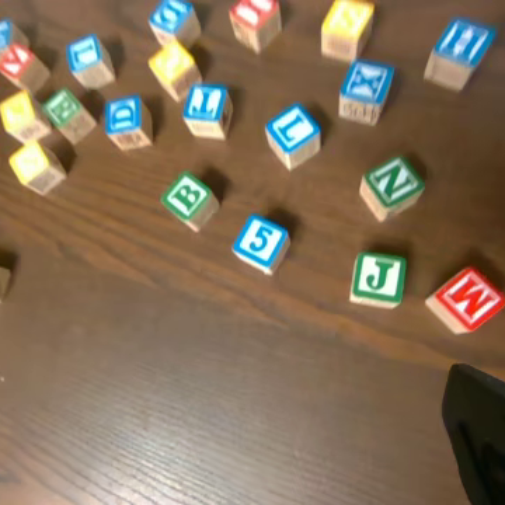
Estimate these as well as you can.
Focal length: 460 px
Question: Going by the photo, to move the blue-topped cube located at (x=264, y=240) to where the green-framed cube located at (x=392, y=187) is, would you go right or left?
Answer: right

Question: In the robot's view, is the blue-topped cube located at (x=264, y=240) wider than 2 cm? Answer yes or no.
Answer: yes

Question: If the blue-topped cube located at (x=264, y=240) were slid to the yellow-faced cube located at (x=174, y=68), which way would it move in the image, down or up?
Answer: up

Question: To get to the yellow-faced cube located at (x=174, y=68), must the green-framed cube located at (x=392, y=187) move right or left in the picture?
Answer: left

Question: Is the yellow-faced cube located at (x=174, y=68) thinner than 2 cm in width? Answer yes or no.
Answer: no

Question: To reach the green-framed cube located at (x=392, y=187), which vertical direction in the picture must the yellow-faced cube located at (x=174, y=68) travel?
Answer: down

